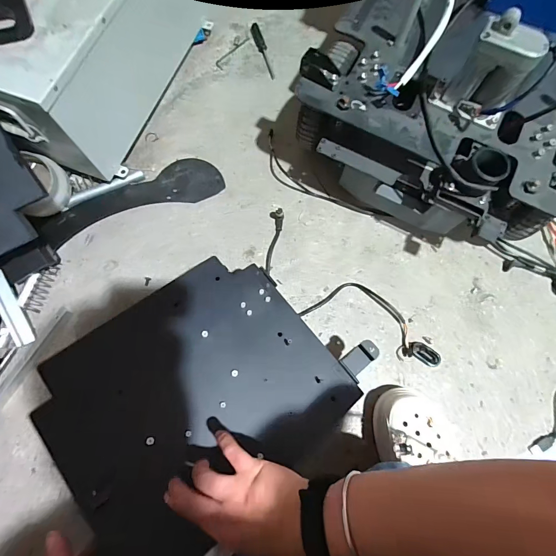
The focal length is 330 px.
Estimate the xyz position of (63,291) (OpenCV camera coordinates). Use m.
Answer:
(-0.372, 0.024, 0.577)

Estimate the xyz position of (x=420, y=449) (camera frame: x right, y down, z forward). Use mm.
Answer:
(193, 232, 452)

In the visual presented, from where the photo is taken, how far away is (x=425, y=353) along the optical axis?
55.9 cm

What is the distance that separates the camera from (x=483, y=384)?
0.551 m

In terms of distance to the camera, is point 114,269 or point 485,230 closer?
point 485,230

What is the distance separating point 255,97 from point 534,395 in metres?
0.740

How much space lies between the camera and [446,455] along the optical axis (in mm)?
453

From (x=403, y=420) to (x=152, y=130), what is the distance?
67.7cm

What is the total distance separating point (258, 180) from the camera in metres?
0.634

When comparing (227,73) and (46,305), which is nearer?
(46,305)

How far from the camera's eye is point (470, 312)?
1.905ft

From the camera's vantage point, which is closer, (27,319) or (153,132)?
(27,319)

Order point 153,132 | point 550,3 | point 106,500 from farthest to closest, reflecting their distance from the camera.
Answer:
point 153,132
point 550,3
point 106,500

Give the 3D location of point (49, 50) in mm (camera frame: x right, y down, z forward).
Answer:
(-304, -302, 443)

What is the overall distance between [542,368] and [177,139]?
2.538ft

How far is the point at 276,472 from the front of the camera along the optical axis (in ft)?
1.040

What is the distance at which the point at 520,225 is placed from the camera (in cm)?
50.4

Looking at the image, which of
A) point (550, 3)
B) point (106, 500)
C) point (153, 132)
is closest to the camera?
point (106, 500)

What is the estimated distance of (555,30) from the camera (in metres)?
0.506

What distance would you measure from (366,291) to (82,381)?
44.5cm

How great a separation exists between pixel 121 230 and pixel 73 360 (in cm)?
27.8

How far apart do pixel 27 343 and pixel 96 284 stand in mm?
139

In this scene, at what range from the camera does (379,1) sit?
0.525m
